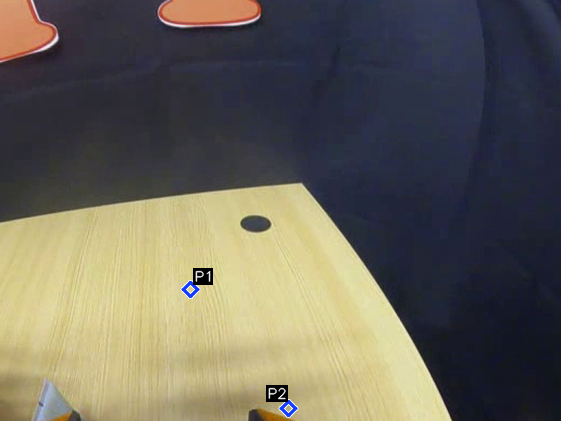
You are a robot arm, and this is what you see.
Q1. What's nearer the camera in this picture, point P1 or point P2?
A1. point P2

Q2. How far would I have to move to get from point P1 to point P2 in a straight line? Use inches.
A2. around 9.1 inches

